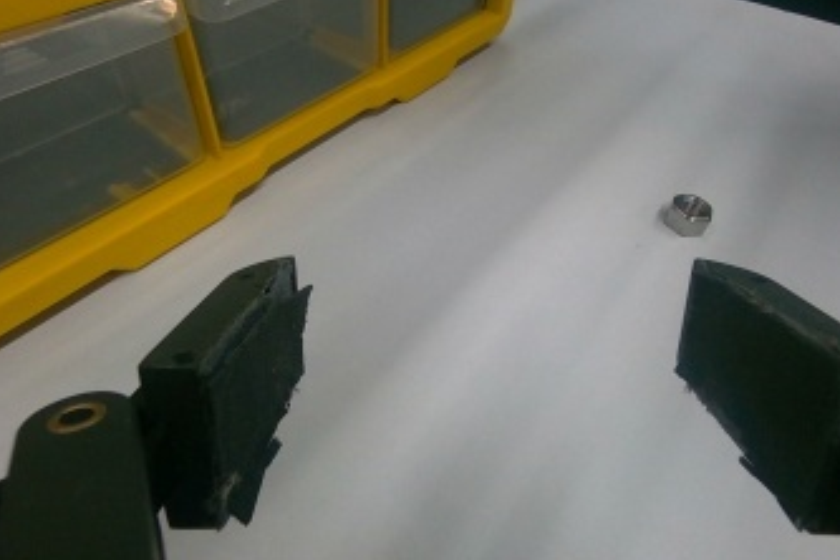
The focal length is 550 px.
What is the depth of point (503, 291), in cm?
25.7
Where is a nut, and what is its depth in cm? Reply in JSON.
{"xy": [689, 215], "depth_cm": 29.1}
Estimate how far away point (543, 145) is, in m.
0.338
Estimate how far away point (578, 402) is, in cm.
22.0
